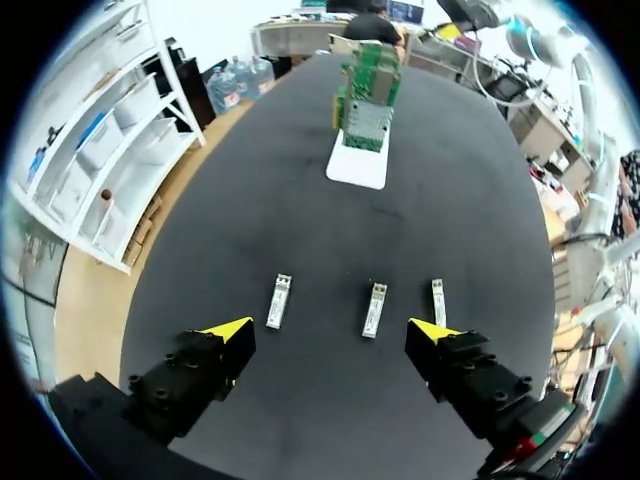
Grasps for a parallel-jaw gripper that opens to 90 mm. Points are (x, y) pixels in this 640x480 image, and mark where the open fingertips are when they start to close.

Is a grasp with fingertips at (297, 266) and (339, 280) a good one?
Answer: No

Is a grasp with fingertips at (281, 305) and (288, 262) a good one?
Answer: No

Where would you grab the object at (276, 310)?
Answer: [[255, 291], [307, 310]]

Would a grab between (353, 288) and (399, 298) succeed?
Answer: Yes

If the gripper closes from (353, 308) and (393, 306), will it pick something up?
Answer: Yes

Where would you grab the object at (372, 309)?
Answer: [[356, 307], [389, 314]]

